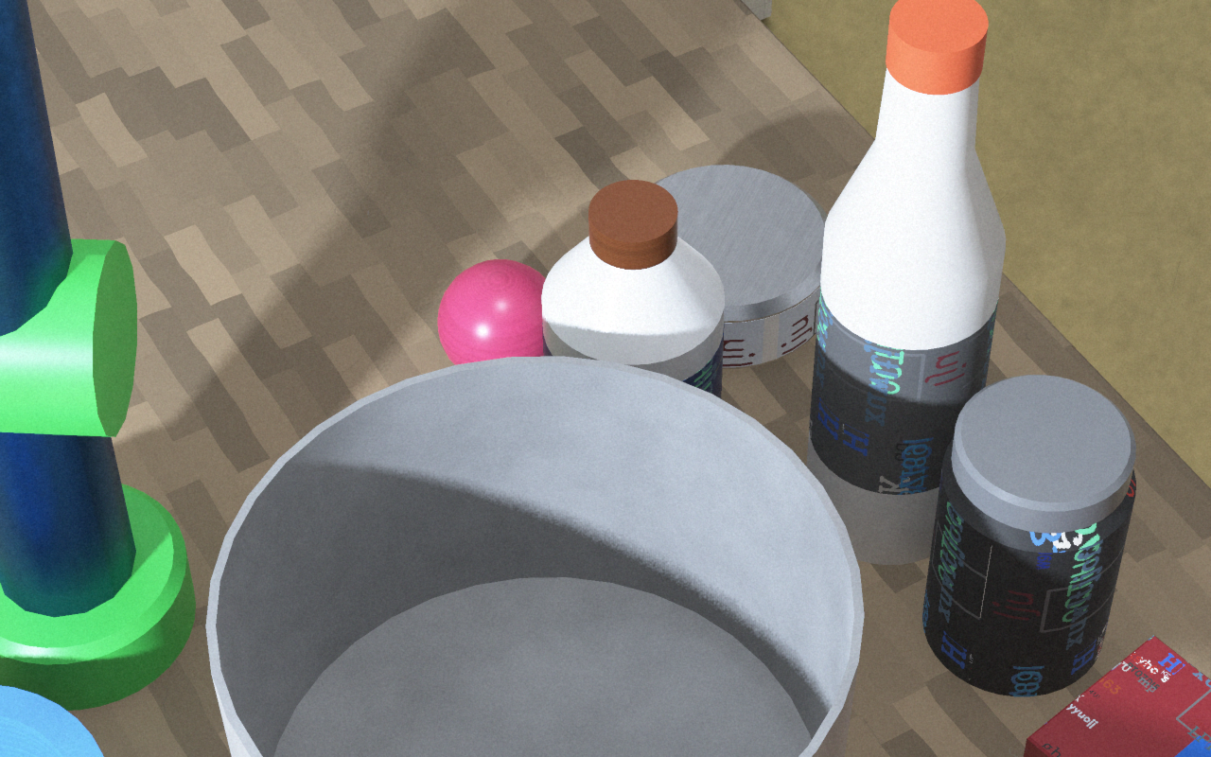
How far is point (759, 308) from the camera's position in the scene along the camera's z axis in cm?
101.2

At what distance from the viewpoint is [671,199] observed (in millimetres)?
904

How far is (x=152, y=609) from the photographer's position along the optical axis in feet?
3.02

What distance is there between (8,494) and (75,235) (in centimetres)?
24.0

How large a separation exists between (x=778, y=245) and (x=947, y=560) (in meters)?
0.18

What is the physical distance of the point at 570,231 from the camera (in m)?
1.09

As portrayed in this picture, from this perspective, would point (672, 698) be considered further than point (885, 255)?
Yes

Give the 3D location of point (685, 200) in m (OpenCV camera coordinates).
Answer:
(0.031, -0.070, 1.049)

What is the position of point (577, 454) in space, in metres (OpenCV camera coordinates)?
(-0.009, 0.026, 0.916)

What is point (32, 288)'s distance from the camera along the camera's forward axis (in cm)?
80.9

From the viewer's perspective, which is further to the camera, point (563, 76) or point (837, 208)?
point (563, 76)

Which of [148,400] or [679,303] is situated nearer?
[679,303]

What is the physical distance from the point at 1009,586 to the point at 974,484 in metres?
0.04

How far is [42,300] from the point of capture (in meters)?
0.81

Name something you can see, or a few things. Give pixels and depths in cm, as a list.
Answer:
- ball [492, 312]: 99.8 cm
- jar [1028, 535]: 86.7 cm

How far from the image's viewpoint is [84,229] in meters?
1.09

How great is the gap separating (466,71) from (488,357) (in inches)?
7.70

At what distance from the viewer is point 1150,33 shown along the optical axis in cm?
237.6
